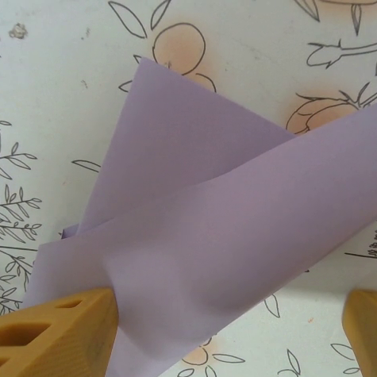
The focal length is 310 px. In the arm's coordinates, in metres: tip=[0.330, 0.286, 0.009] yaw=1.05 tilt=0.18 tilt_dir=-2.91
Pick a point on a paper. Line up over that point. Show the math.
Paper: pixel (240, 230)
Where the gripper would land: (234, 304)
Error right in the picture ≈ 0.002 m
Error up in the picture ≈ 0.027 m
Picture right, in the arm's axes = (cos(yaw), sin(yaw)) = (cos(1.05), sin(1.05)) = (0.498, 0.867)
Picture up, in the arm's axes = (-sin(yaw), cos(yaw)) = (-0.867, 0.498)
Move = error right * picture right + error up * picture up = 0.002 * (0.498, 0.867) + 0.027 * (-0.867, 0.498) = (-0.022, 0.015) m
Goal = tip + move = (0.330, 0.286) + (-0.022, 0.015) = (0.308, 0.301) m
Distance to move = sqrt((-0.022)^2 + 0.015^2) = 0.027 m
Lined up already (within 0.02 m)? 0.027 >= 0.02, so no
